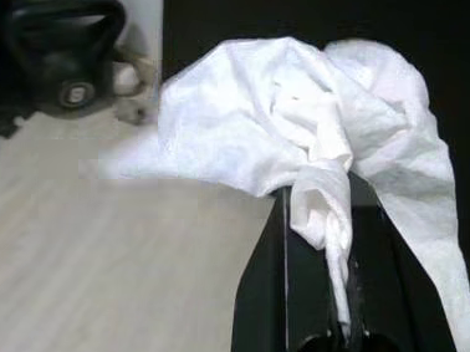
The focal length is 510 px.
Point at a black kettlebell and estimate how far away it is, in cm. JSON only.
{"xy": [60, 39], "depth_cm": 86.9}
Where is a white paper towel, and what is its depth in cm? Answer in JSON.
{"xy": [270, 113], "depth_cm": 11.2}
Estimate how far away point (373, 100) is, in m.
0.120
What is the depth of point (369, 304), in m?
0.070
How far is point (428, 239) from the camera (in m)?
0.125
